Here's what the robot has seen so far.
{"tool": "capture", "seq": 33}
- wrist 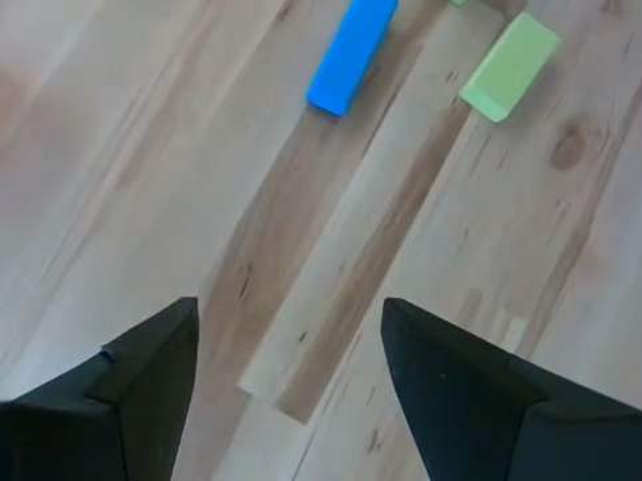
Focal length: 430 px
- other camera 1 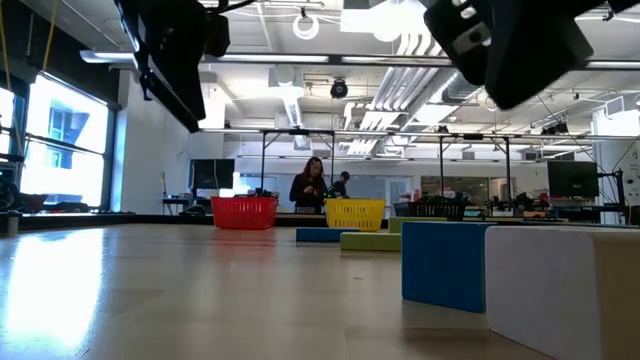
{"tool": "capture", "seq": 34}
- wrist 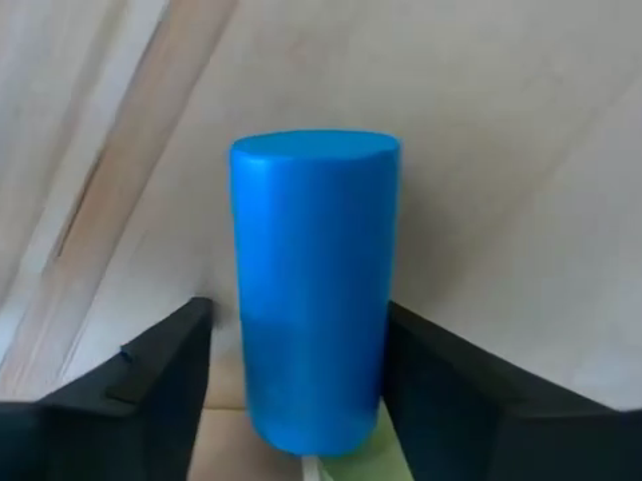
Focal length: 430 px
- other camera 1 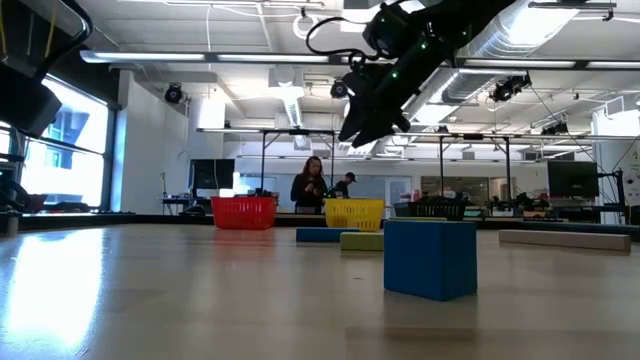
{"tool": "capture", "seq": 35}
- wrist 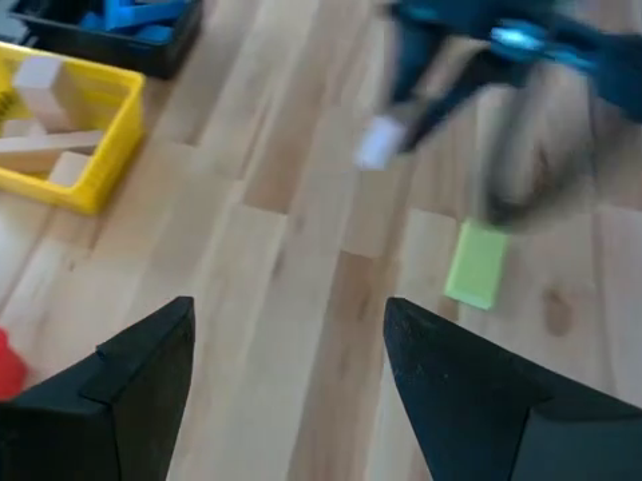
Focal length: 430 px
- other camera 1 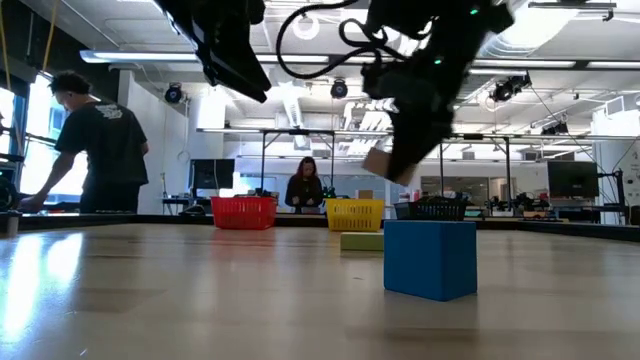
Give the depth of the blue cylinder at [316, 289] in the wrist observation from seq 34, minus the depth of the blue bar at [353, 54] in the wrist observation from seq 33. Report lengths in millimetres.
-171mm.
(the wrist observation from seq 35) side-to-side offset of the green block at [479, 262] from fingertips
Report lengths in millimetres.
142mm right.
